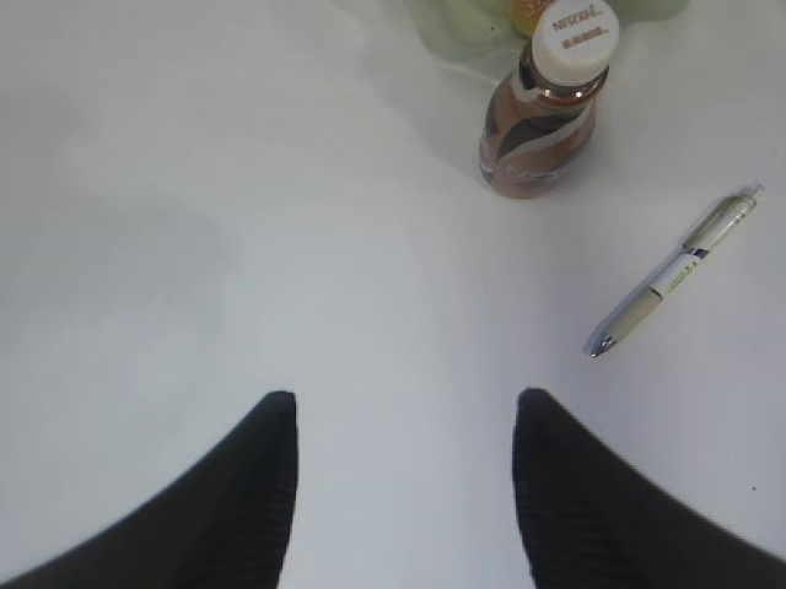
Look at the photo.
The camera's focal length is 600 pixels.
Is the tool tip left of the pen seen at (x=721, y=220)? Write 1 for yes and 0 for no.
1
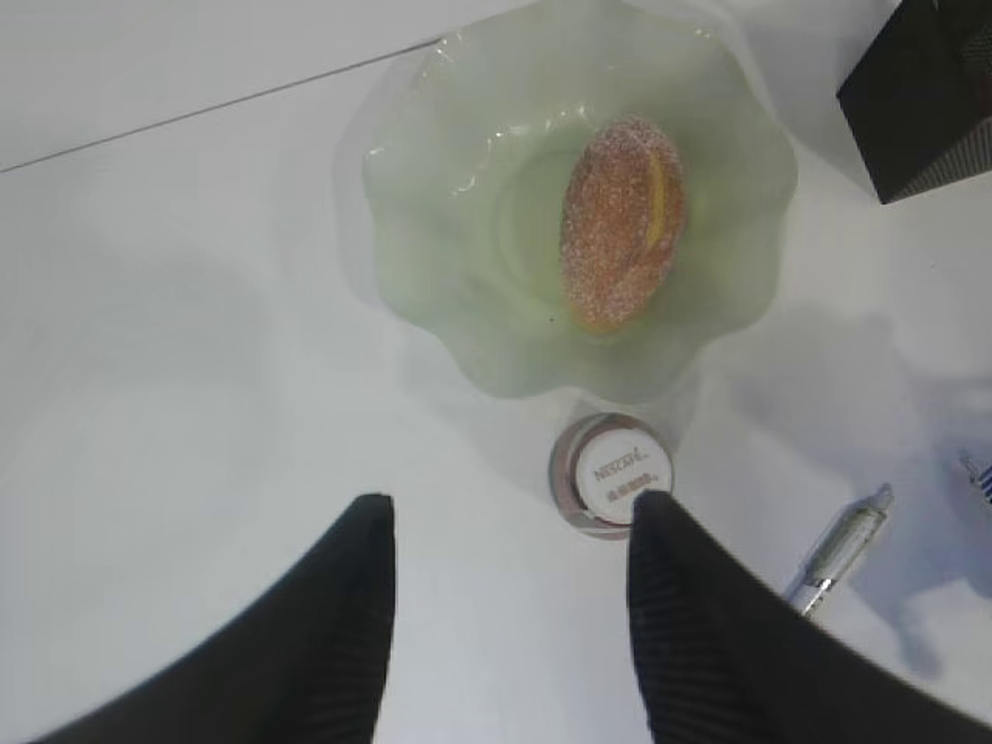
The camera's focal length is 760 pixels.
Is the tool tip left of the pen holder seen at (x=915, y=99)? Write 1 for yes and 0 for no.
1
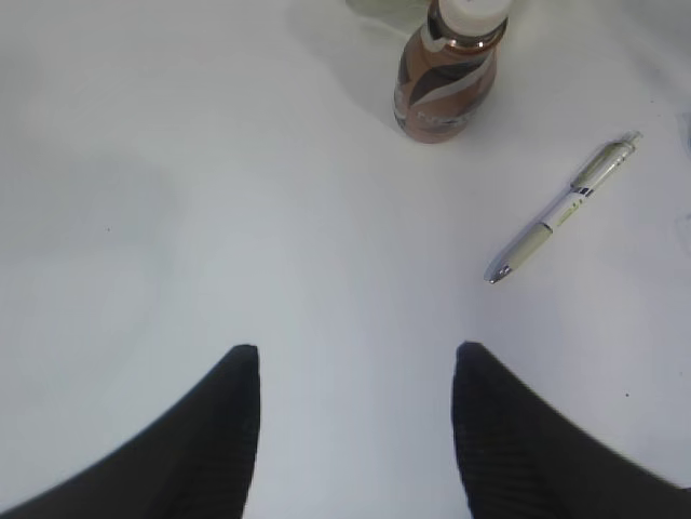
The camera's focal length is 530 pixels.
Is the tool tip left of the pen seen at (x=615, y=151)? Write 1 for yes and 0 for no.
1
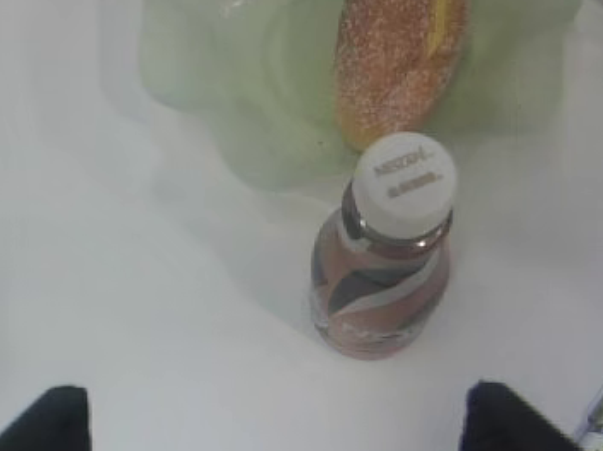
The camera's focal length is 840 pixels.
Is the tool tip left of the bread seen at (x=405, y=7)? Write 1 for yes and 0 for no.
1
